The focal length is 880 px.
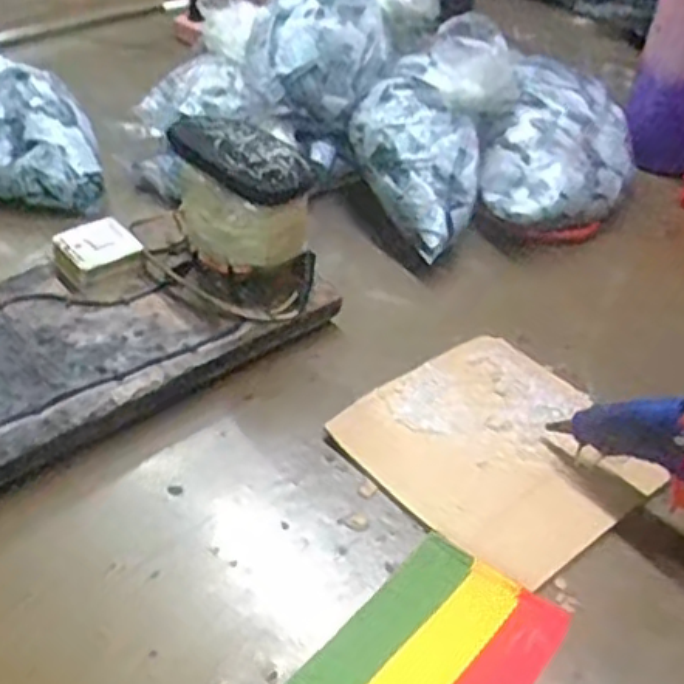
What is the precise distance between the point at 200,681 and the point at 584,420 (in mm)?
257

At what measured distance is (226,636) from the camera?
429 mm

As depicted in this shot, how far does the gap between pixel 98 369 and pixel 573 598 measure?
30.4 centimetres

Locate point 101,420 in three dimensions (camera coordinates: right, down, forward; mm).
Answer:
(-138, 45, 503)

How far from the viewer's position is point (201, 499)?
0.497 metres

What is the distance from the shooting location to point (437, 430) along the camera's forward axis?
544mm

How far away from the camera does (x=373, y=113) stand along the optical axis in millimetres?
708

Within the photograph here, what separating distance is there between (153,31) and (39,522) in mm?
714

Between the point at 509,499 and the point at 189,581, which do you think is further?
the point at 509,499

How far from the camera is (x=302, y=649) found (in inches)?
16.63

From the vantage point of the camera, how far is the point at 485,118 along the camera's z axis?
742 millimetres

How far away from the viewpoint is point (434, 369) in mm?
583

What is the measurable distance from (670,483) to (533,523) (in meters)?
0.081

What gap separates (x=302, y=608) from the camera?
441 millimetres

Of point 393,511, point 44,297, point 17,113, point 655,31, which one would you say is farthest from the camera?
point 655,31

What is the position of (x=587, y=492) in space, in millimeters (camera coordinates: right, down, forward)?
(144, 89, 516)

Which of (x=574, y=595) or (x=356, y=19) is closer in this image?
(x=574, y=595)

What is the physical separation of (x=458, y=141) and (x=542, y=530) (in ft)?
1.107

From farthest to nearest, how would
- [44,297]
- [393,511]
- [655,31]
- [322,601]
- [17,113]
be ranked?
[655,31] > [17,113] > [44,297] > [393,511] > [322,601]

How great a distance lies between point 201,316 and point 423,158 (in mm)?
225

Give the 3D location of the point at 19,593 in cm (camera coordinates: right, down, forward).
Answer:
(-16.4, 12.8, 44.1)

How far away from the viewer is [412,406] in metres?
0.553

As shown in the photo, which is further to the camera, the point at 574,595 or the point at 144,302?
the point at 144,302
